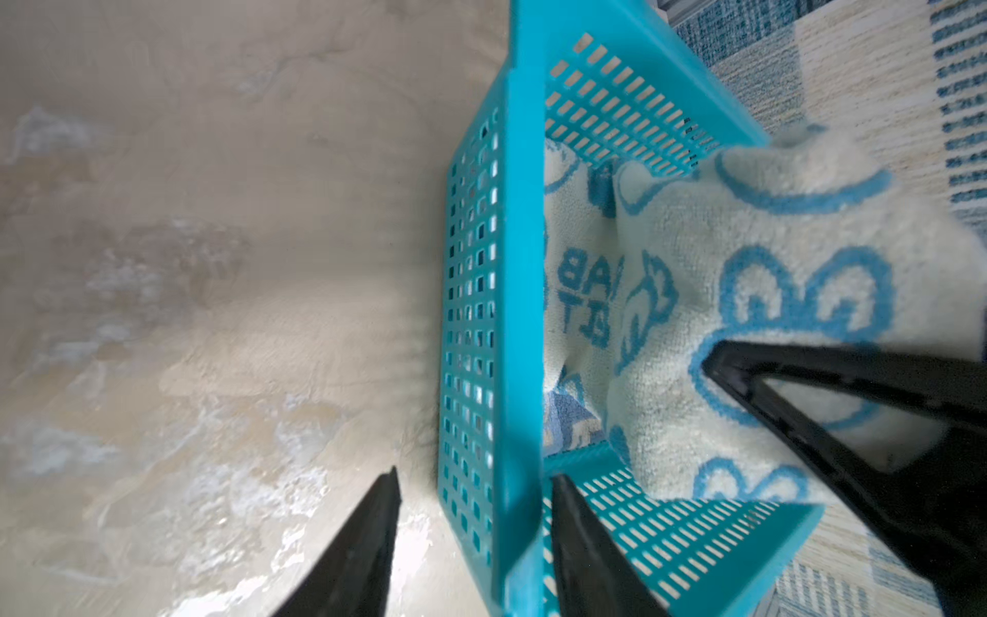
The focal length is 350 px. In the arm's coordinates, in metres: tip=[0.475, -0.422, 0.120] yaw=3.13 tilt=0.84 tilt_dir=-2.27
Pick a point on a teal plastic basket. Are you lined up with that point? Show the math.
Teal plastic basket: at (601, 82)
Going straight down, the gripper lands at: (471, 497)
Offset right in the image ≈ 0.085 m
Offset up in the image ≈ 0.162 m
Image right, in the arm's axes = (cos(yaw), sin(yaw)) = (cos(3.13), sin(3.13)) = (-1.000, 0.012)
Image up, in the arm's axes = (-sin(yaw), cos(yaw)) = (-0.012, -1.000)
Move = offset right × image right + offset up × image up = 0.085 × (-1.000, 0.012) + 0.162 × (-0.012, -1.000) = (-0.087, -0.161) m
New position = tip + move = (0.475, -0.422) + (-0.087, -0.161) = (0.388, -0.583) m
Length of the move = √((-0.087)² + (-0.161)²) = 0.183 m
Lined up (within 0.02 m)? 0.183 ≥ 0.02, so no
